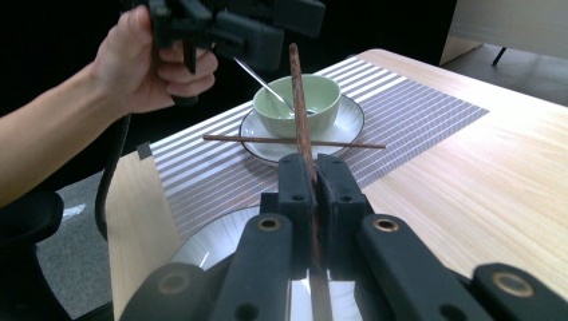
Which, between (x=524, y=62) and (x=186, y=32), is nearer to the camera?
(x=186, y=32)

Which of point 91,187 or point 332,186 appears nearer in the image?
point 332,186

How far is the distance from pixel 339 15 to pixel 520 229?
1567 mm

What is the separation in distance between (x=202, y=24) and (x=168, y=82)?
11.8 cm

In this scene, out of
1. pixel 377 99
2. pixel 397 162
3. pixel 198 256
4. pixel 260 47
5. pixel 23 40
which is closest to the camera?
pixel 260 47

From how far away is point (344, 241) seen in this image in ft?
0.25

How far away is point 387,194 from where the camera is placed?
336 mm

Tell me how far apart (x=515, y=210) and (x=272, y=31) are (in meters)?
0.30

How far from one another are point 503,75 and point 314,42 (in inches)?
43.52

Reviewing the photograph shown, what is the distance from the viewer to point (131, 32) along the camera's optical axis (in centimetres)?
20.3

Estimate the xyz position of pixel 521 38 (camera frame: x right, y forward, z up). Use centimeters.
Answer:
(110.0, 133.3, 56.1)

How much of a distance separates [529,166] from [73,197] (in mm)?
1775

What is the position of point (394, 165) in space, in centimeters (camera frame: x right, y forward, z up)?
(14.1, 36.9, -0.7)

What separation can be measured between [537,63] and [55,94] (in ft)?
7.38

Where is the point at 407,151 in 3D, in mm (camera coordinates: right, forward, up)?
(164, 382, 10)

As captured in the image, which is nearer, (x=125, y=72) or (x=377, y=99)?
(x=125, y=72)

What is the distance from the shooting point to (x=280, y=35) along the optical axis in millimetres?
164

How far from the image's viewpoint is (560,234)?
10.49 inches

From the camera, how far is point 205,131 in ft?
1.67

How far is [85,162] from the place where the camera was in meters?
1.27

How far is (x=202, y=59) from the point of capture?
24.6 centimetres

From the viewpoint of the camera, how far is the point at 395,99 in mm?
478

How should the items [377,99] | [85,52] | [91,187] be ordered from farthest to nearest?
[91,187] → [85,52] → [377,99]
